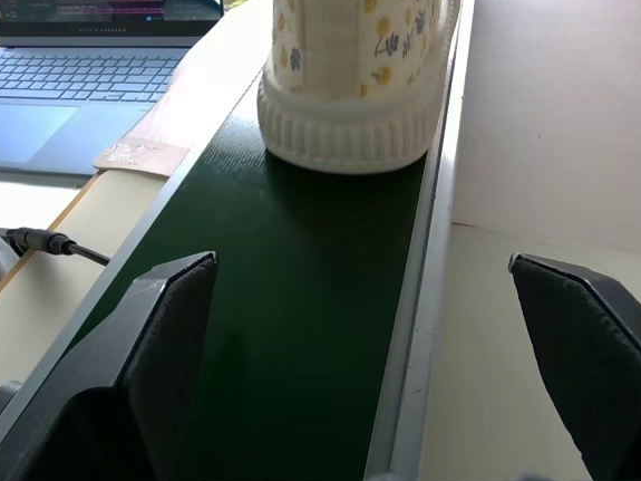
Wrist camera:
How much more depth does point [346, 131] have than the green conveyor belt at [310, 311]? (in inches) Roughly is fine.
1
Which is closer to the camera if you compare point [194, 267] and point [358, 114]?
point [194, 267]
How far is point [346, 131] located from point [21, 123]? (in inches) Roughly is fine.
16
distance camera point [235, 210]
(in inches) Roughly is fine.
6
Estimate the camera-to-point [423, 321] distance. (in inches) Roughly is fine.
5
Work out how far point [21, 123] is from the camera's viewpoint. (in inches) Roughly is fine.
16
